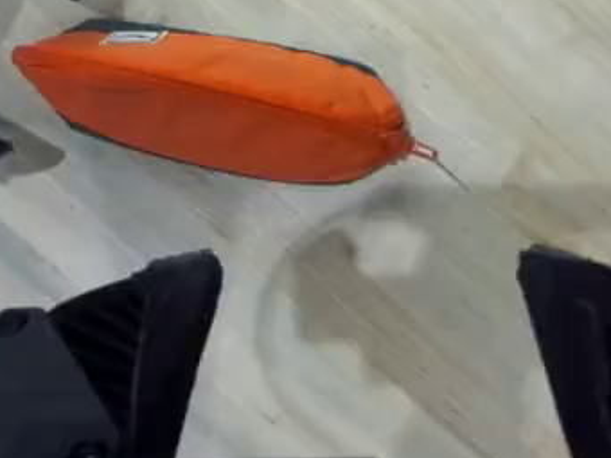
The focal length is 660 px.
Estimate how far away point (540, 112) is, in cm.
44.8
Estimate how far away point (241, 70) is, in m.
0.371
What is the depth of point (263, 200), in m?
0.453
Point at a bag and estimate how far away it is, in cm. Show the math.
Position in the image: (216, 94)
Endpoints: (18, 69), (410, 134)
Size in the image = √((410 - 18)² + (134 - 69)²) = 397 px
Physical size ≈ 23.6 cm
Depth = focal length · physical size / size in the image = 660 · 23.6 / 397 = 39.2 cm
